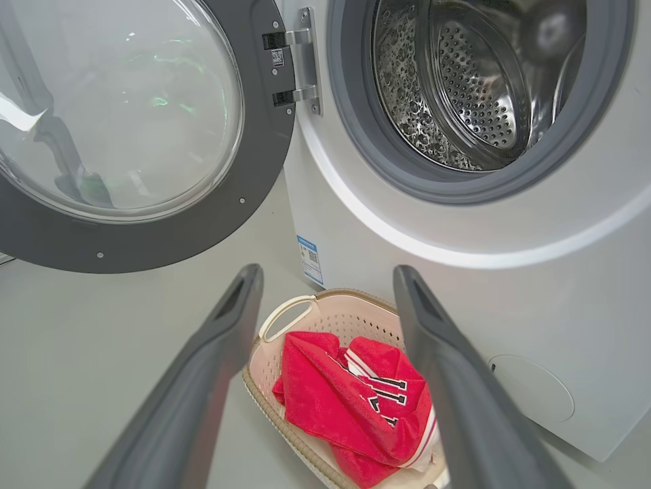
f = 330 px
**Question:** Between point [603, 159] and point [455, 270], which is further from where the shot was taken?
A: point [455, 270]
B: point [603, 159]
**Answer:** A

**Question:** Could you figure out which of point [20, 54] and point [101, 379] is farther away?
A: point [20, 54]
B: point [101, 379]
**Answer:** B

**Question:** Please tell me the depth of point [327, 450] as seen from the camera.
A: 26 centimetres
B: 41 centimetres
**Answer:** B

**Question:** Point [272, 73] is how far from the camera?
A: 48 centimetres
B: 27 centimetres
**Answer:** A

